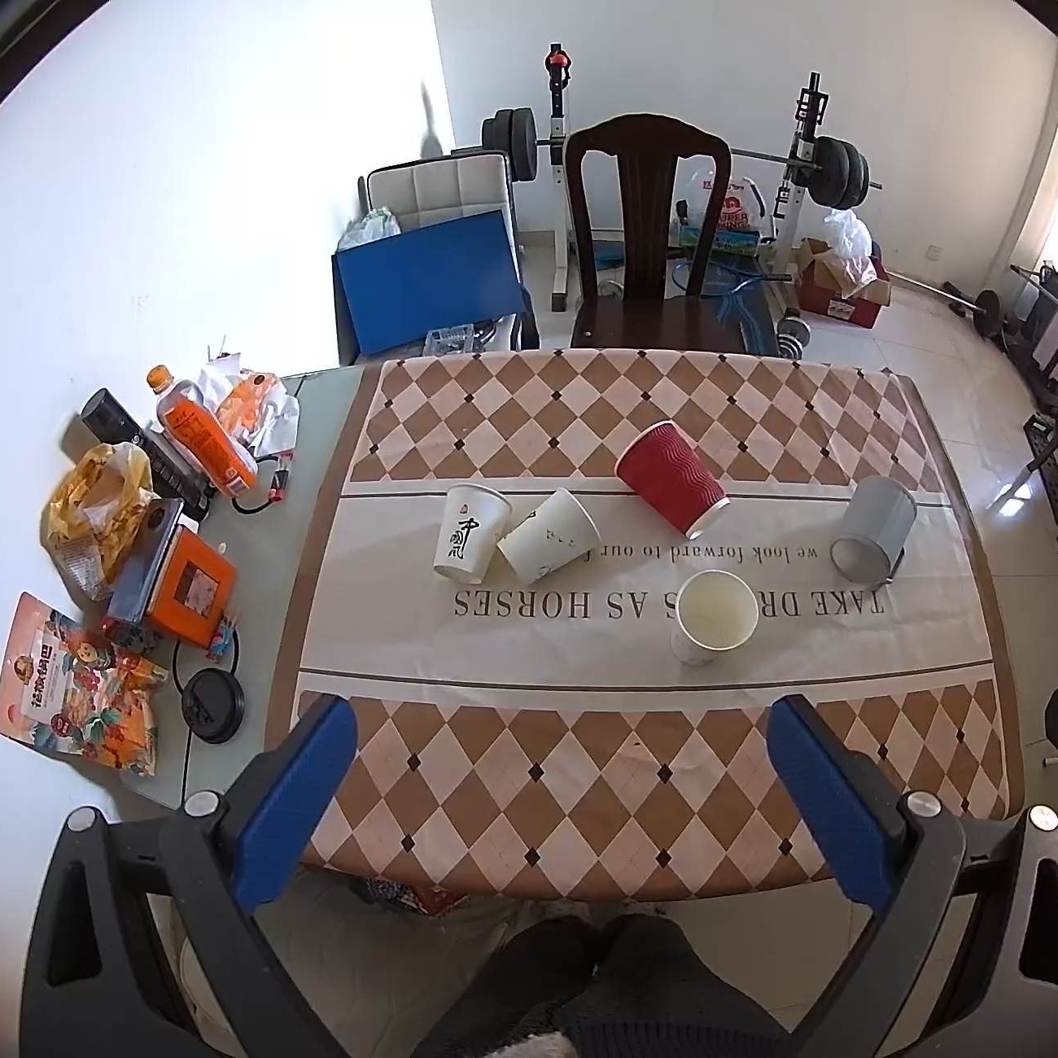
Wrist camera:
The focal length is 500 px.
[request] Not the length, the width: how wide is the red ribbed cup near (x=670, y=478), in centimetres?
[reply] 7.8 centimetres.
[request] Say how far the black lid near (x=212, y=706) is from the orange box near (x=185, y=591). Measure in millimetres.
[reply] 142 millimetres.
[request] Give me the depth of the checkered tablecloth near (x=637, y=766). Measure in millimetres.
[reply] 451 millimetres.
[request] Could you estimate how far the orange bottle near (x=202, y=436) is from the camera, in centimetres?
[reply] 51.8 centimetres.
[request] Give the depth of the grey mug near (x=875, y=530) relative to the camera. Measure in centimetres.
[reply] 46.7 centimetres.
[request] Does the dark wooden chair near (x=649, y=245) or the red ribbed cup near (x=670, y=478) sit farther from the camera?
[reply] The dark wooden chair.
